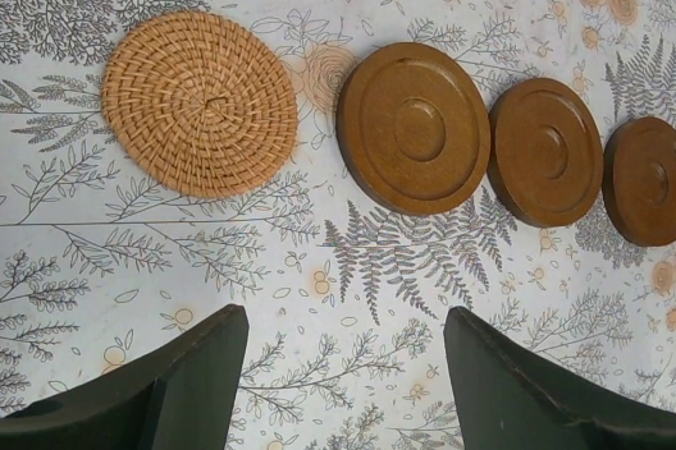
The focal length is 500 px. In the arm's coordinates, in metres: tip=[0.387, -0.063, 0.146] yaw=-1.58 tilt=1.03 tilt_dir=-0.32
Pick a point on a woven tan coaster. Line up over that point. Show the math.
Woven tan coaster: at (200, 104)
Where the gripper would land: (236, 304)
Error right in the image ≈ -0.023 m
Error up in the image ≈ 0.105 m
Image right, in the arm's axes = (cos(yaw), sin(yaw)) = (cos(-1.58), sin(-1.58)) = (-0.009, -1.000)
Image up, in the arm's axes = (-sin(yaw), cos(yaw)) = (1.000, -0.009)
Move = error right × image right + error up × image up = -0.023 × (-0.009, -1.000) + 0.105 × (1.000, -0.009) = (0.105, 0.022) m
Target = tip + move = (0.387, -0.063) + (0.105, 0.022) = (0.492, -0.041) m
Distance to move = √(0.105² + 0.022²) = 0.107 m
Lined up before the move (within 0.02 m)? 0.107 ≥ 0.02, so no
